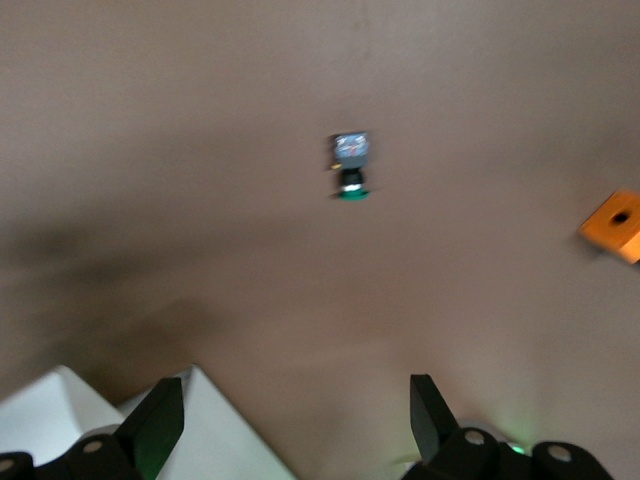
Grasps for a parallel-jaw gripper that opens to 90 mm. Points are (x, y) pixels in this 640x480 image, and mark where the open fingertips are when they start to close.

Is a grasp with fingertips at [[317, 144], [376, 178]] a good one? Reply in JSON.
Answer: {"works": true}

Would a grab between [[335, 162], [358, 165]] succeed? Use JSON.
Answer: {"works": false, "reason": "too_narrow"}

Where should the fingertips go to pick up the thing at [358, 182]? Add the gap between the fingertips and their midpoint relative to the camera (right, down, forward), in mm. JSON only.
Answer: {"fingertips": [[324, 166], [370, 161]], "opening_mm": 56, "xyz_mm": [31, -95, 474]}

